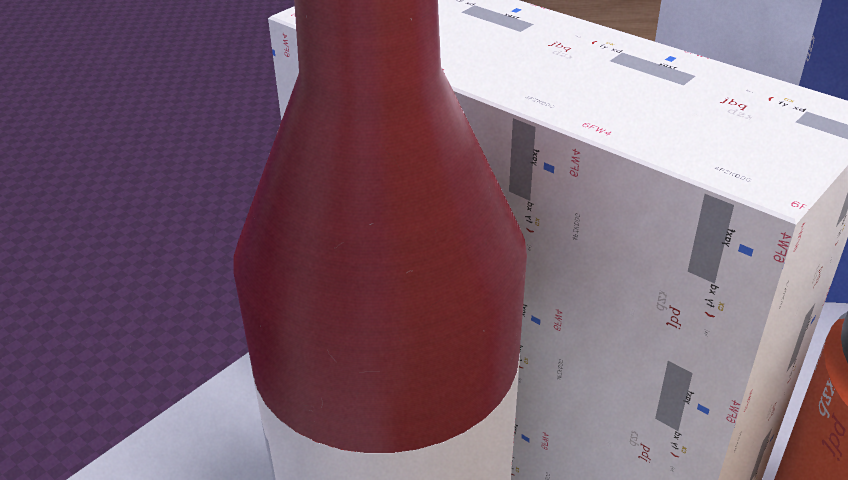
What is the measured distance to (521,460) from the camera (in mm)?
316

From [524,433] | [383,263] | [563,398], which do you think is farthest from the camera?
[524,433]

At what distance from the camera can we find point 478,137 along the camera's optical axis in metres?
0.251

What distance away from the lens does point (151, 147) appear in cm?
239.3

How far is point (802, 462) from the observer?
28.4 cm

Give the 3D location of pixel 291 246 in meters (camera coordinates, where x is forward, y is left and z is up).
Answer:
(0.200, 0.030, -0.001)

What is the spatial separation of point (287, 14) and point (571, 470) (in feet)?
0.590

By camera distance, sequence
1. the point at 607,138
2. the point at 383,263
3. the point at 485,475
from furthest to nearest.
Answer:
1. the point at 485,475
2. the point at 607,138
3. the point at 383,263

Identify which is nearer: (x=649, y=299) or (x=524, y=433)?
(x=649, y=299)

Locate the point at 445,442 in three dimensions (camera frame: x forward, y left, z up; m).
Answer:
(0.225, -0.005, -0.052)

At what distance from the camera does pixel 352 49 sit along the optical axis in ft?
0.587

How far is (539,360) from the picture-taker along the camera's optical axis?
282mm

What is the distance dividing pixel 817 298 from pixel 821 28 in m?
0.247

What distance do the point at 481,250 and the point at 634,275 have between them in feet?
0.177

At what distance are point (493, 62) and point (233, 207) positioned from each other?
196.7cm

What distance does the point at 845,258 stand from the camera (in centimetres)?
46.6

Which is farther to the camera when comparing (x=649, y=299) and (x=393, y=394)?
(x=649, y=299)

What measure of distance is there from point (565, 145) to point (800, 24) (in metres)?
0.482

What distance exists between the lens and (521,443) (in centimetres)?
31.1

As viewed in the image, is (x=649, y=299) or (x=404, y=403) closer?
(x=404, y=403)

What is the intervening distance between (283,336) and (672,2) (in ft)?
1.889

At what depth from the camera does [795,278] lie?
222 mm

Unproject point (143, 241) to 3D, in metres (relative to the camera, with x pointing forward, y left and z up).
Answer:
(2.063, 0.656, -0.004)
